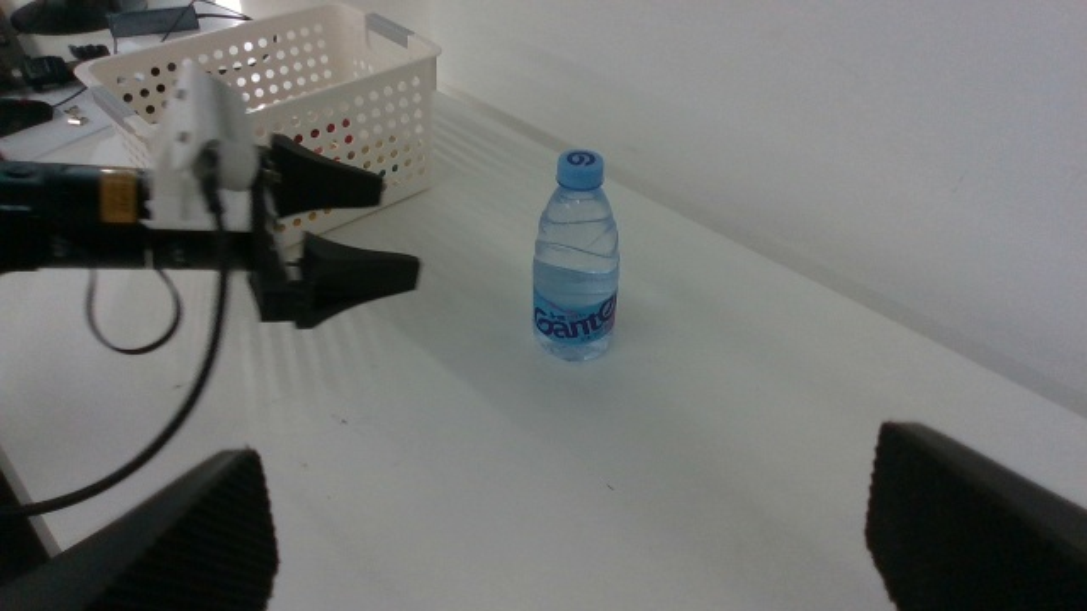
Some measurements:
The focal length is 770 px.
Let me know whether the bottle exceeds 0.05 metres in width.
Yes
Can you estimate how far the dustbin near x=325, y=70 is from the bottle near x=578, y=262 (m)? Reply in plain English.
Just about 0.46 metres.
